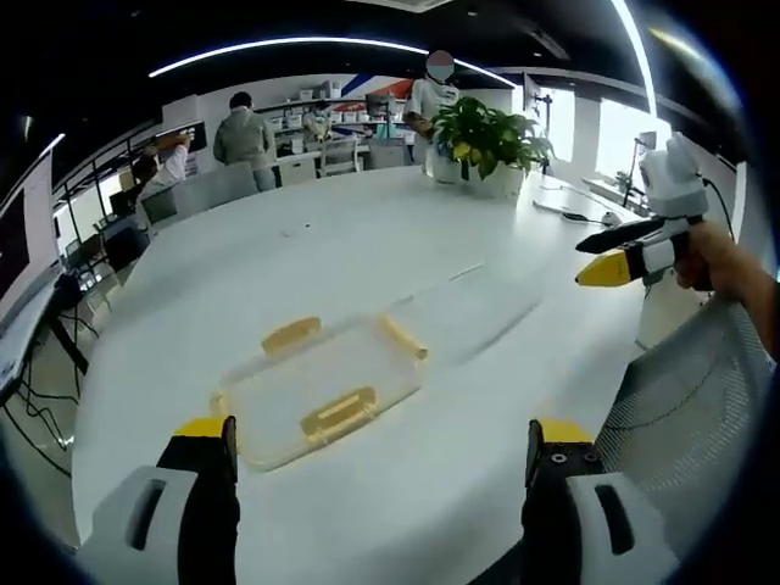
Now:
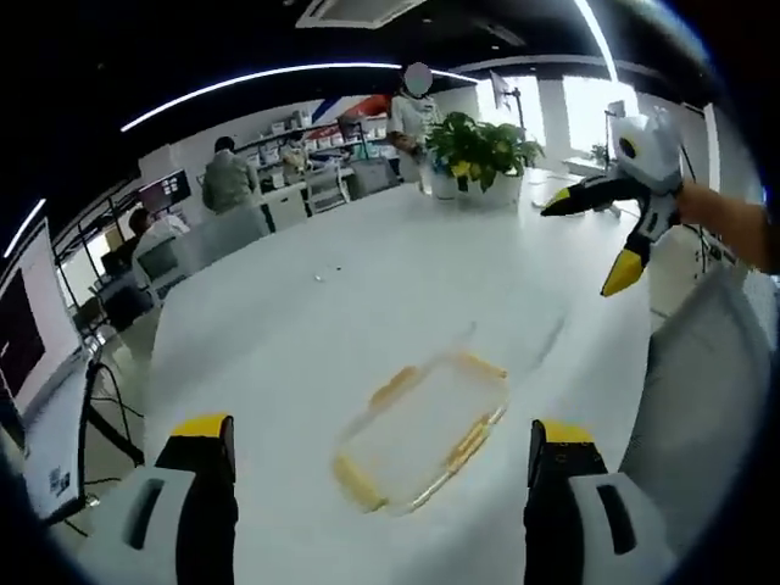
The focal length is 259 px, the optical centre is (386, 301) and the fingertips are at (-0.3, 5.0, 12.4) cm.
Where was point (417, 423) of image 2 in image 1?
[304, 381]
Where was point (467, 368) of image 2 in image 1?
[383, 338]
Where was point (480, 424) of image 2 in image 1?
[357, 396]
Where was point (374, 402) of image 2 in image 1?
[269, 349]
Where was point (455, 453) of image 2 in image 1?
[313, 421]
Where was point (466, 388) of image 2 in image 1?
[372, 357]
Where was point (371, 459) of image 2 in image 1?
[246, 407]
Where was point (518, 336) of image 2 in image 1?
[463, 322]
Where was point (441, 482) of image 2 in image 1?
[304, 450]
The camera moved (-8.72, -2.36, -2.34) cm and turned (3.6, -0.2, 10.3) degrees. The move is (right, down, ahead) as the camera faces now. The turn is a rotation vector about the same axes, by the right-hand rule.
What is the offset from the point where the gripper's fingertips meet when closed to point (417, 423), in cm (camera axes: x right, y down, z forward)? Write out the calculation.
In image 1: (304, 381)
Lens distortion: too large to triangulate
Depth ≈ 24.2 cm
Right of the camera ≈ 3.1 cm
Down from the camera ≈ 12.5 cm
From the fingertips = (right, down, depth) − fingertips = (3.1, 12.5, 24.2) − (-0.3, 5.0, 12.4) = (3.4, 7.5, 11.8) cm
Would closing now pinch that exact spot? no
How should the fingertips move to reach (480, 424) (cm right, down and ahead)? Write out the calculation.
In image 1: (357, 396)
Lens distortion: too large to triangulate
Depth ≈ 20.0 cm
Right of the camera ≈ 8.4 cm
Down from the camera ≈ 11.0 cm
From the fingertips = (right, down, depth) − fingertips = (8.4, 11.0, 20.0) − (-0.3, 5.0, 12.4) = (8.7, 6.0, 7.6) cm
Would closing now pinch that exact spot? no
